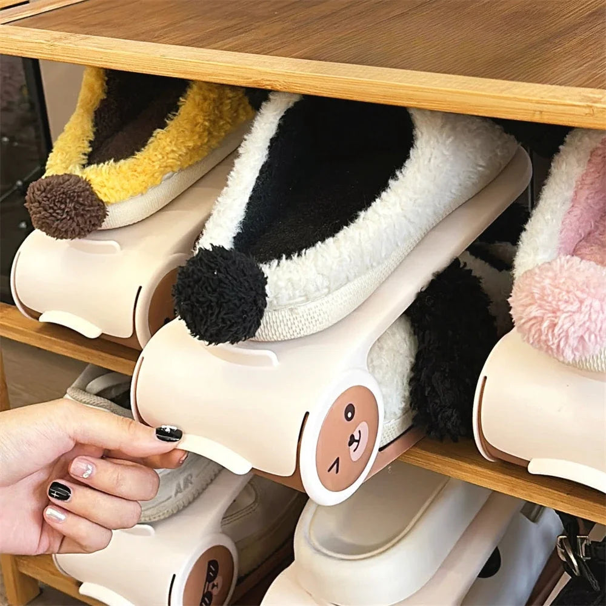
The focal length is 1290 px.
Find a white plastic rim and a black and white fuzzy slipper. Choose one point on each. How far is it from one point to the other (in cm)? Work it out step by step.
White plastic rim: at (314, 435), depth ≈ 69.3 cm
Black and white fuzzy slipper: at (326, 211), depth ≈ 73.6 cm
Offset across the image ≈ 12.3 cm
Depth offset = 73.6 - 69.3 = 4.3 cm
Distance = √(offset across the image² + depth offset²) = √(12.3² + 4.3²) = 13.0 cm
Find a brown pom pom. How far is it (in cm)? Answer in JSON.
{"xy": [65, 206], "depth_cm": 78.2}
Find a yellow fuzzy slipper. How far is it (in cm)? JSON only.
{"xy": [133, 149], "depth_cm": 82.8}
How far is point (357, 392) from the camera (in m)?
0.72
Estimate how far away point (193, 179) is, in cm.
85.4
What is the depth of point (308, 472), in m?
0.70
